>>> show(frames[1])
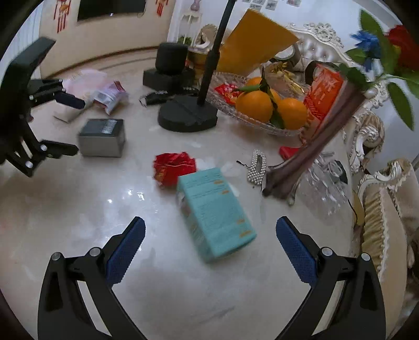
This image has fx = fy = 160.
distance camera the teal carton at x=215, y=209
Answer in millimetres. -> 145
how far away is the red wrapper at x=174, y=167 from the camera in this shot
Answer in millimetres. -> 178
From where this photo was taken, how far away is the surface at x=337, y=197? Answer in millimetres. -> 224
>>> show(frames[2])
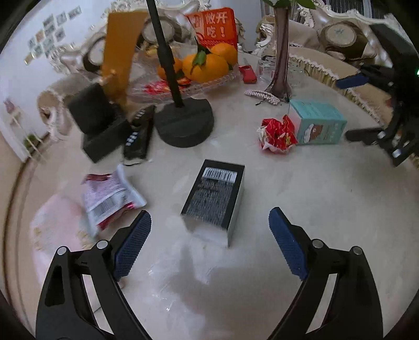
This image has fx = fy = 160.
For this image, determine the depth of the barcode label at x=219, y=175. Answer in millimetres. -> 142
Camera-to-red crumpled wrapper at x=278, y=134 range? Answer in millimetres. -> 183
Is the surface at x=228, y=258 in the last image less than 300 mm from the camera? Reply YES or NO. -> YES
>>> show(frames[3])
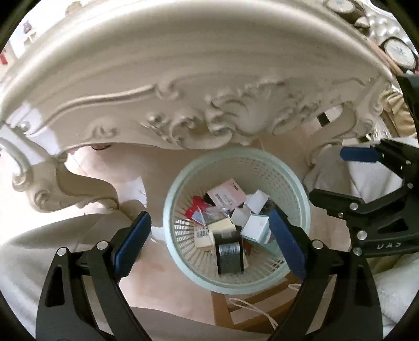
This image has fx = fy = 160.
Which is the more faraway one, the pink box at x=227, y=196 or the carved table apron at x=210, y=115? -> pink box
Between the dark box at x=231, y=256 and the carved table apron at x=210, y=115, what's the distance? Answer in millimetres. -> 202
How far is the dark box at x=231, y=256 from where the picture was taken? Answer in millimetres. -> 224
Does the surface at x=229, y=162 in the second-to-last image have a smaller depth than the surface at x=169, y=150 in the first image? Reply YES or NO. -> YES
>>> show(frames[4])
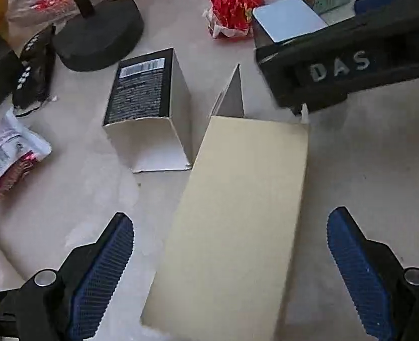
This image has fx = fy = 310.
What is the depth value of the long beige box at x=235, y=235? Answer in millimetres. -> 108
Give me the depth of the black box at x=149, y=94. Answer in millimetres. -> 167
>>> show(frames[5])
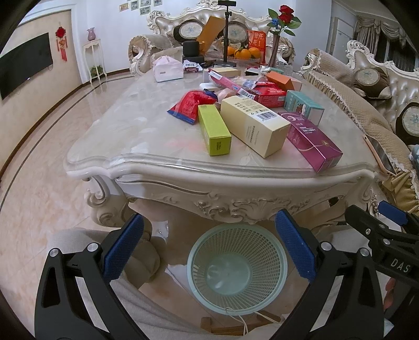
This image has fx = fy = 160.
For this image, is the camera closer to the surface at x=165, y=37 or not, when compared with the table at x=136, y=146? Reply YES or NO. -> NO
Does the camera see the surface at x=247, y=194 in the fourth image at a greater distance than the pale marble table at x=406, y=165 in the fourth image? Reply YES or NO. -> NO
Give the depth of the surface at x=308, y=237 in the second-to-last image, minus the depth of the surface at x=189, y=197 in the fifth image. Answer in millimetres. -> -160
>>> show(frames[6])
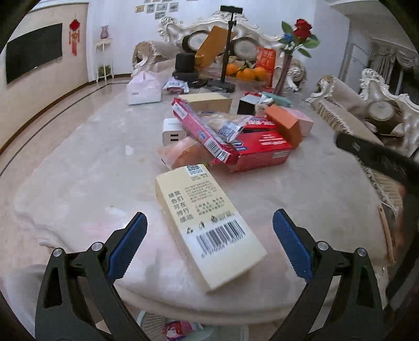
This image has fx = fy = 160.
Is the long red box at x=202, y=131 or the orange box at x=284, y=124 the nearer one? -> long red box
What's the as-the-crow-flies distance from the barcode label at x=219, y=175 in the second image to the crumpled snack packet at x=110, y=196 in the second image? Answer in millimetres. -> 121
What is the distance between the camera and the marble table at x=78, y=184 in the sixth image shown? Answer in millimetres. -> 169
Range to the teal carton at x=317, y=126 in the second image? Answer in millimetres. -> 172
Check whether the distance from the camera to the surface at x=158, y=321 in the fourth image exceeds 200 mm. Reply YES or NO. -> NO
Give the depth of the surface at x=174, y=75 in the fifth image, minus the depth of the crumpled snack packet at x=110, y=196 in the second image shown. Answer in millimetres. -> 298
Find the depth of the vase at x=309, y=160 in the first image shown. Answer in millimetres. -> 189
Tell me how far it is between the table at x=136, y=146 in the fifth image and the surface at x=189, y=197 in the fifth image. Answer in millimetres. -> 140
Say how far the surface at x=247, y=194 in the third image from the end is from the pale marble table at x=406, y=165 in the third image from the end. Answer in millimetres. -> 107
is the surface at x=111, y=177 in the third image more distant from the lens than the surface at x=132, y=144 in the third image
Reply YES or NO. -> YES
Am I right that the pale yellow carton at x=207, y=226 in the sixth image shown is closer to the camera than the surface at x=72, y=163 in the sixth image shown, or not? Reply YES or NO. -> YES
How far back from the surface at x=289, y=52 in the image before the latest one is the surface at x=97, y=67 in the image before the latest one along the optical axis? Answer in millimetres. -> 1123
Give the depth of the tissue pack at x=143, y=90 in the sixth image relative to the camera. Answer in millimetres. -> 353
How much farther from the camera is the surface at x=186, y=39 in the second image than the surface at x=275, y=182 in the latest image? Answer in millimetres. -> 918
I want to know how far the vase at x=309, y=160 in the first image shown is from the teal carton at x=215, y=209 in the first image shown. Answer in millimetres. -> 146
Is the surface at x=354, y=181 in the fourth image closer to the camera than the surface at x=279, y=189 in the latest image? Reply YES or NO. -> YES
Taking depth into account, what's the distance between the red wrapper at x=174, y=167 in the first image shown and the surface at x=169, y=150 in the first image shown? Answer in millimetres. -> 73
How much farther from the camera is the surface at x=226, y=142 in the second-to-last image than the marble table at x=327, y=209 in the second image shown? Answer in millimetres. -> 60
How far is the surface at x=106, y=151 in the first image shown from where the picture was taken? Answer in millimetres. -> 190
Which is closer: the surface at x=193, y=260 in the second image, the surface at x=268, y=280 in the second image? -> surface at x=268, y=280 in the second image
